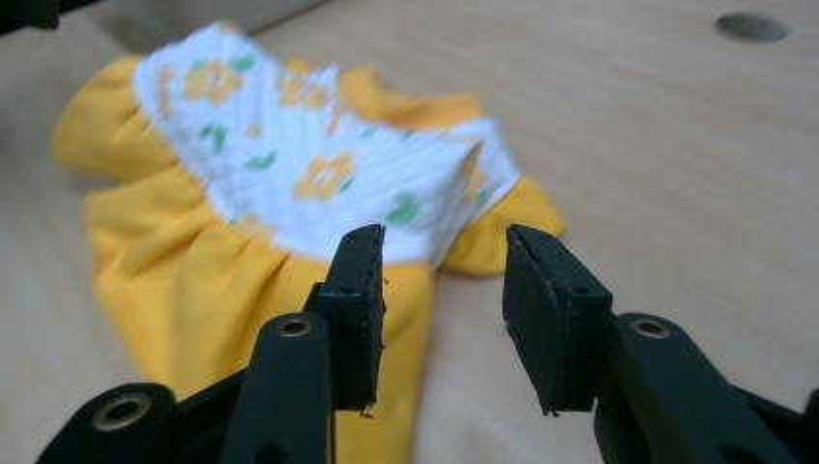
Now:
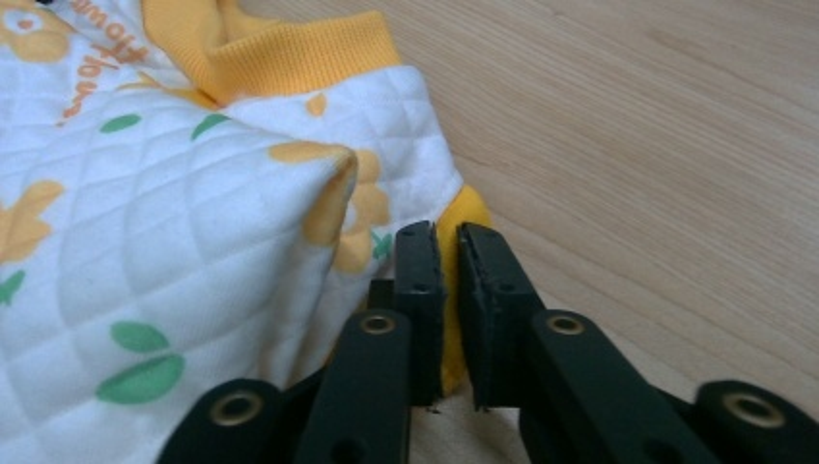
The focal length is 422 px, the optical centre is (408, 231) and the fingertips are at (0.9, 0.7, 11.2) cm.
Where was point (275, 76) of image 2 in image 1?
[422, 120]
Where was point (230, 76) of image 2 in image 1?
[399, 119]
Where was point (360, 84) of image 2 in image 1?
[465, 126]
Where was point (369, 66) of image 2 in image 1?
[467, 117]
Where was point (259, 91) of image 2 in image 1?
[410, 128]
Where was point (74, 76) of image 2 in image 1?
[327, 118]
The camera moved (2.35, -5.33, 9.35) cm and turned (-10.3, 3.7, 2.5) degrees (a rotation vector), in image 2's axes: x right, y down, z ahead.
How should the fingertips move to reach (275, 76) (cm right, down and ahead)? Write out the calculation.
Same point in image 1: (422, 120)
Lens distortion: small
With the camera's turn undone = (422, 120) rotated by (10.3, -3.7, -2.5) degrees = (388, 34)
Parallax in x = 388 - 275 = 113 px
Pixels from centre = 388 - 408 = -20 px
Depth = (focal length × move right - pixels from centre × move ahead) / parallax = (422 × 2.35 - (-20) × 9.35) / 113 = (991.7 - (-187)) / 113 = 1178.7 / 113 = 10.4 cm
Right of the camera = (x - centre x) × depth / focal length = (275 - 408) × 10.4 / 422 = -3.3 cm
Down from the camera = (y - centre y) × depth / focal length = (76 - 231) × 10.4 / 422 = -3.8 cm
Offset = (right, down, depth) - fingertips = (-3.3, -3.8, 10.4) - (0.9, 0.7, 11.2) = (-4.2, -4.5, -0.8) cm
If I closed now, would that point be between the fingertips? no
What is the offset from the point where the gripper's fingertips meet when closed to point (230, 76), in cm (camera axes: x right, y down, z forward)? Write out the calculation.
Same point in image 1: (399, 119)
Lens distortion: small
With the camera's turn undone = (399, 119) rotated by (10.3, -3.7, -2.5) degrees = (363, 33)
Parallax in x = 363 - 230 = 133 px
Pixels from centre = 363 - 408 = -45 px
Depth = (focal length × move right - pixels from centre × move ahead) / parallax = (422 × 2.35 - (-45) × 9.35) / 133 = (991.7 - (-420.75)) / 133 = 1412.45 / 133 = 10.6 cm
Right of the camera = (x - centre x) × depth / focal length = (230 - 408) × 10.6 / 422 = -4.5 cm
Down from the camera = (y - centre y) × depth / focal length = (76 - 231) × 10.6 / 422 = -3.9 cm
Offset = (right, down, depth) - fingertips = (-4.5, -3.9, 10.6) - (0.9, 0.7, 11.2) = (-5.4, -4.6, -0.6) cm
If I closed now, would that point be between the fingertips? no
